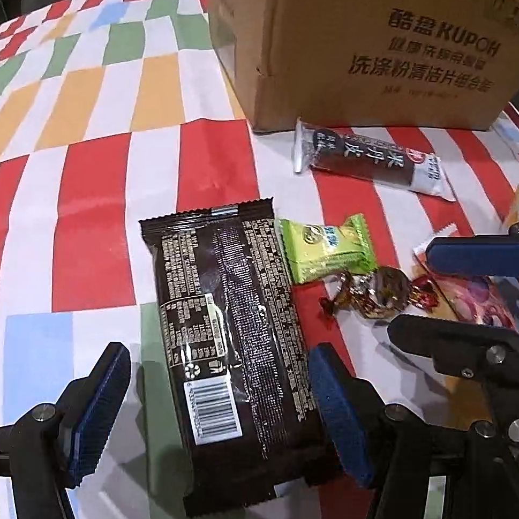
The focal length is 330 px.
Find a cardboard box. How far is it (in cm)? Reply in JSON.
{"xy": [346, 11], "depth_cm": 11.4}
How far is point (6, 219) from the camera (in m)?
0.166
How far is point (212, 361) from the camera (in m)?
0.115
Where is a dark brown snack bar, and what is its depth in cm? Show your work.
Position in the image: (230, 328)
Edges: (168, 368), (303, 342)
Size in the image = √((303 - 168)² + (368 - 342)²) = 137 px
Real size ≈ 5.0 cm
Distance from the camera = focal length × real size / size in the image = 330 × 5.0 / 137 = 12.0 cm
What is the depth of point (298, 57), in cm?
13.9
